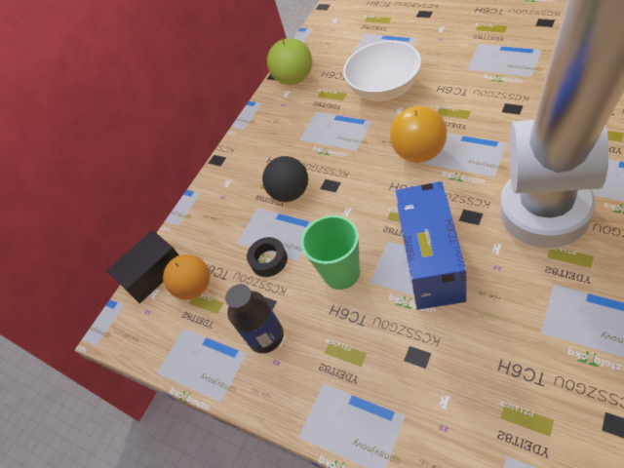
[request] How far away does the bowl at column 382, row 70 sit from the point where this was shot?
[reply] 36.4 inches
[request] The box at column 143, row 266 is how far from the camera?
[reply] 29.5 inches
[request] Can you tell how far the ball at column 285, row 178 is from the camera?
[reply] 30.0 inches
